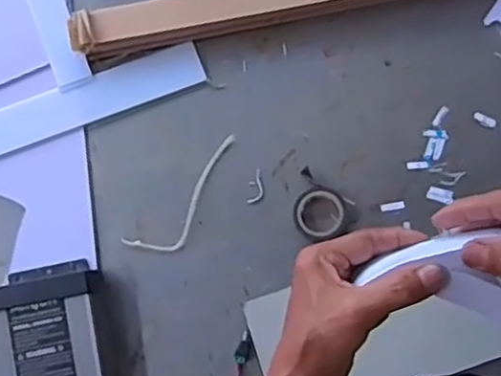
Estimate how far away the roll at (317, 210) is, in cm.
69.8
